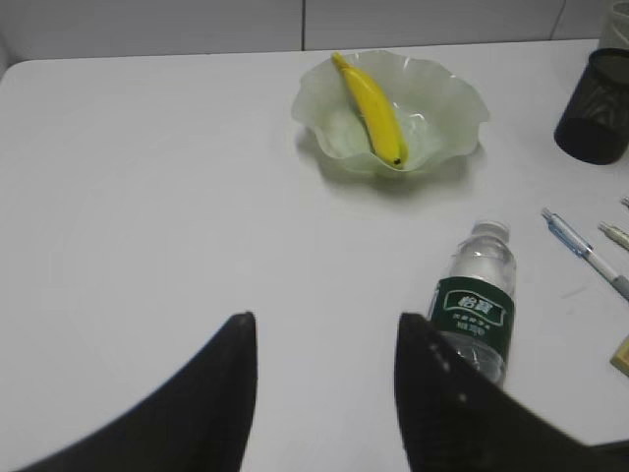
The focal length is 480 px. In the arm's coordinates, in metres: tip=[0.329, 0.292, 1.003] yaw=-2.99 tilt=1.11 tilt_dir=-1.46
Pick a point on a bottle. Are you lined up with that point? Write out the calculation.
Bottle: pixel (477, 304)
Going straight down, the gripper lands: below the image
Offset right in the image ≈ 0.128 m
Offset up in the image ≈ 0.137 m
Image right, in the arm's axes = (cos(yaw), sin(yaw)) = (cos(-2.99), sin(-2.99)) = (-0.989, -0.151)
Image up, in the arm's axes = (-sin(yaw), cos(yaw)) = (0.151, -0.989)
Move = offset right × image right + offset up × image up = 0.128 × (-0.989, -0.151) + 0.137 × (0.151, -0.989) = (-0.106, -0.155) m
New position = tip + move = (0.329, 0.292) + (-0.106, -0.155) = (0.223, 0.137) m
Length of the move = √((-0.106)² + (-0.155)²) = 0.188 m
Lined up (within 0.02 m)? 0.188 ≥ 0.02, so no
